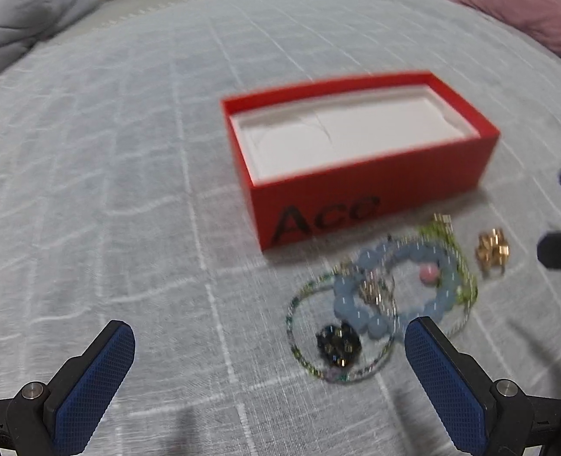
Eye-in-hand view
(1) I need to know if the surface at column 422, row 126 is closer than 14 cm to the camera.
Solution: No.
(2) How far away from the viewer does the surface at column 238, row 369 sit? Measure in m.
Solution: 0.147 m.
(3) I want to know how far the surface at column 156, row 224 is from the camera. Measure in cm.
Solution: 20.3 cm.
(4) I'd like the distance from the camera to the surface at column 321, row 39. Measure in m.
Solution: 0.391 m.
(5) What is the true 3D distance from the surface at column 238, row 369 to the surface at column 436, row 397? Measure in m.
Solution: 0.100 m.
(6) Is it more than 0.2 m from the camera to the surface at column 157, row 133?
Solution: Yes.
